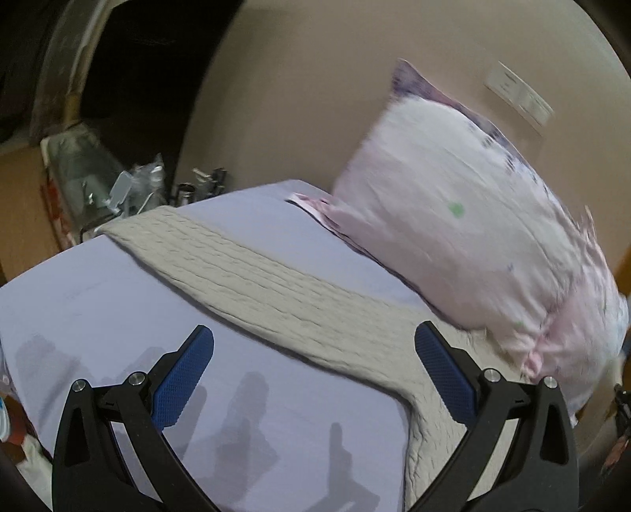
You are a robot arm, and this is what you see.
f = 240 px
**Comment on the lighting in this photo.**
Dim, with soft shadows on the sheet.

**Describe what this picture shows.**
A two-jawed gripper with blue pads is above a pale lavender surface holding a cream cable-knit item and a large pale pink pillow or bundle of fabric, with a beige wall behind.

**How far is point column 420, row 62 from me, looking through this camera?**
13.7 in

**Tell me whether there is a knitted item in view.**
Yes, a cream one.

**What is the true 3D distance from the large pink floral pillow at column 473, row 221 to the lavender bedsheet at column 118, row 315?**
15.6 in

